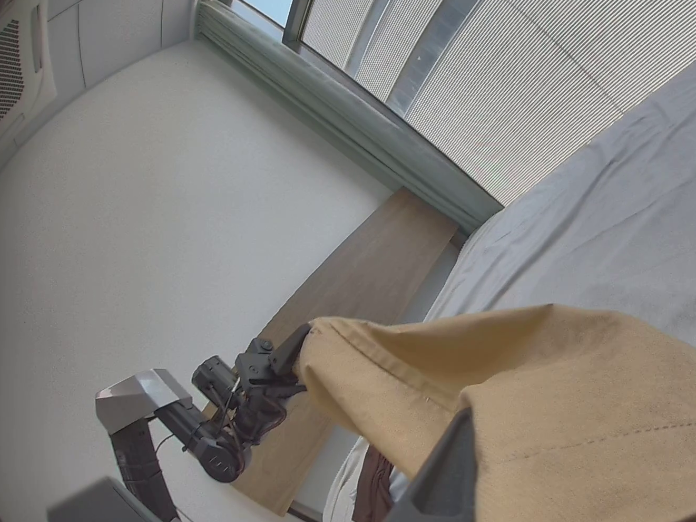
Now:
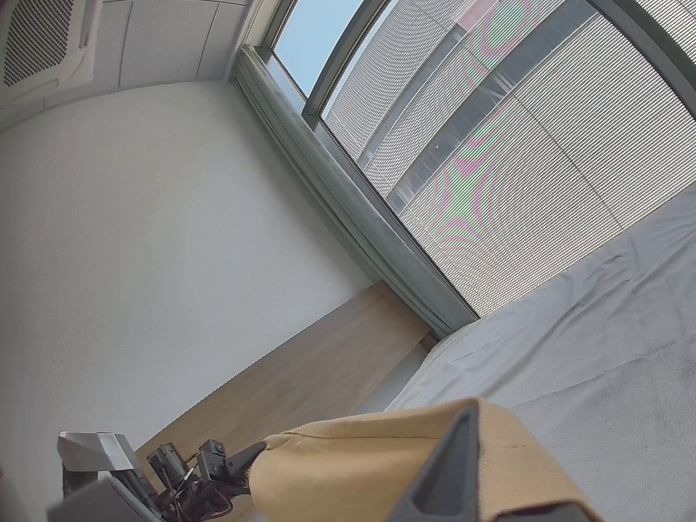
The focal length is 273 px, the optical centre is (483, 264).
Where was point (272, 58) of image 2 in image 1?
[235, 1]
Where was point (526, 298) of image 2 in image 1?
[553, 175]
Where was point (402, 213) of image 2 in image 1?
[407, 117]
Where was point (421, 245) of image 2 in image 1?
[436, 144]
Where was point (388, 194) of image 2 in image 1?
[386, 102]
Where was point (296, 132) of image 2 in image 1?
[282, 60]
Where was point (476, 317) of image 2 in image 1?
[502, 207]
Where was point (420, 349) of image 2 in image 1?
[452, 247]
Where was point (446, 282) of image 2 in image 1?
[467, 176]
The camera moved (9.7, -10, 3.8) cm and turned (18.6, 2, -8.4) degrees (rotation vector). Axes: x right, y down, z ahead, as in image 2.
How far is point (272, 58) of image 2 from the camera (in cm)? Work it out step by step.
Match in image 1: (235, 1)
Lens distortion: too large to triangulate
Depth ≈ 145.1 cm
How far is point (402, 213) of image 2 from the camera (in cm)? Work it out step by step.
Match in image 1: (407, 117)
Lens distortion: too large to triangulate
Depth ≈ 145.9 cm
